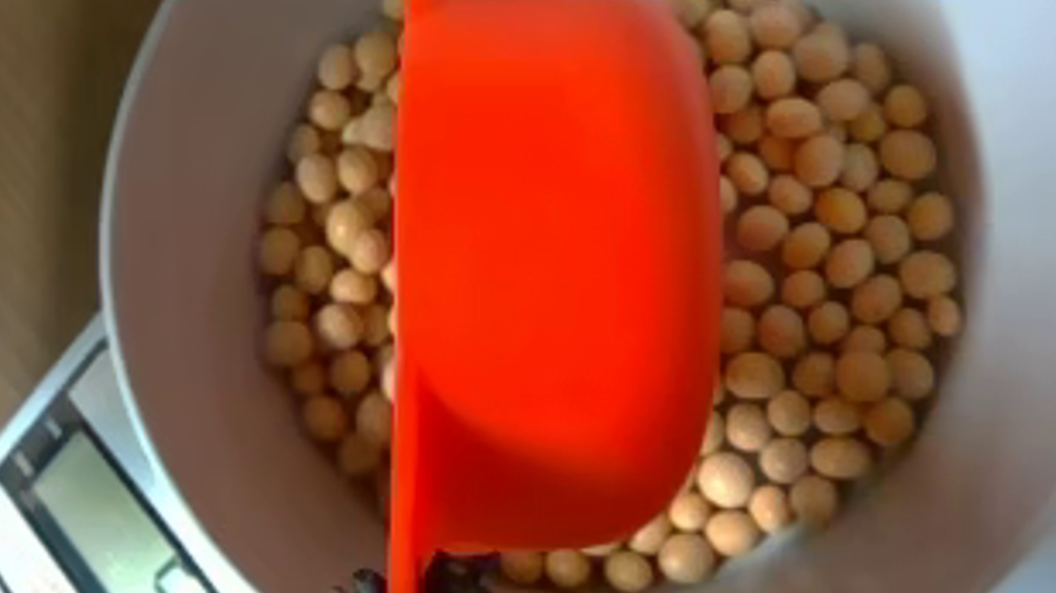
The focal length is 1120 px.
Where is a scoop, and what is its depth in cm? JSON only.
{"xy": [564, 234], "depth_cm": 9.2}
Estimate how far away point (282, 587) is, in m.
0.132
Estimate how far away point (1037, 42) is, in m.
0.120
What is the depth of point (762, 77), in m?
0.152
